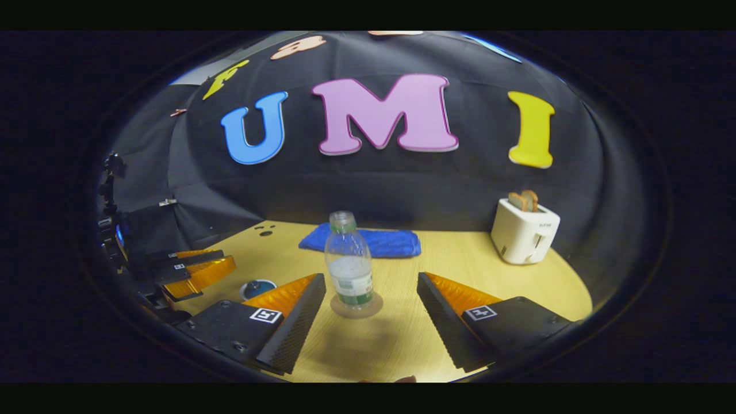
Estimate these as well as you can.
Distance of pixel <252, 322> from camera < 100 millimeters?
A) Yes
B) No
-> A
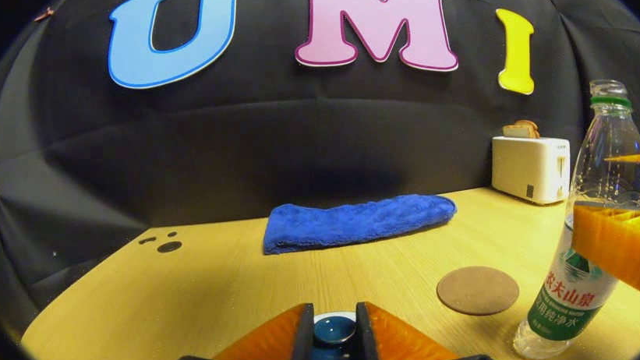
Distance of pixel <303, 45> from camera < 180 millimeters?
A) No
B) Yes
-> A
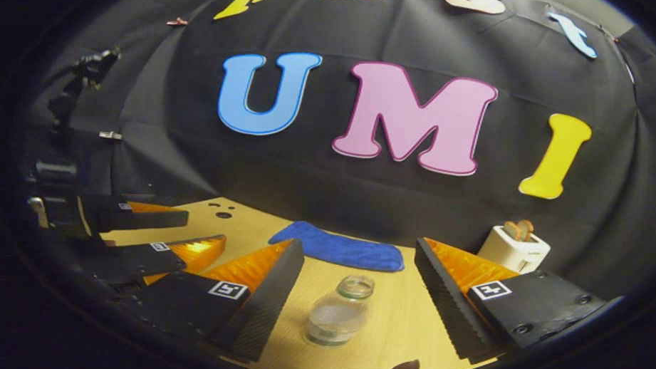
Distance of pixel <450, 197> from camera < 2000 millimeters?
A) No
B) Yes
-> B
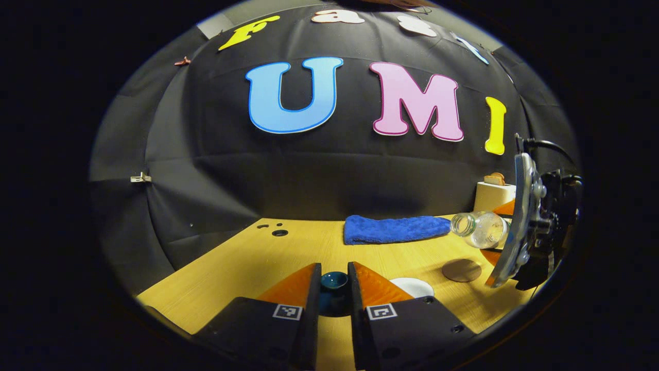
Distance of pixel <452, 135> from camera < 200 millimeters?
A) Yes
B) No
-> B
